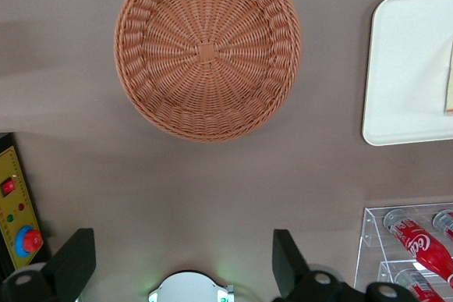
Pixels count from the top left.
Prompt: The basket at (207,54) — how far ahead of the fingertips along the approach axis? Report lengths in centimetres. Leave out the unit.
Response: 37.6

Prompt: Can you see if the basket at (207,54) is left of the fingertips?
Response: No.

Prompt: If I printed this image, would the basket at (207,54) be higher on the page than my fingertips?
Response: Yes.

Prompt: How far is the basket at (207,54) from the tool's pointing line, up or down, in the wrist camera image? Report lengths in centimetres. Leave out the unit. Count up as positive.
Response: +13.2

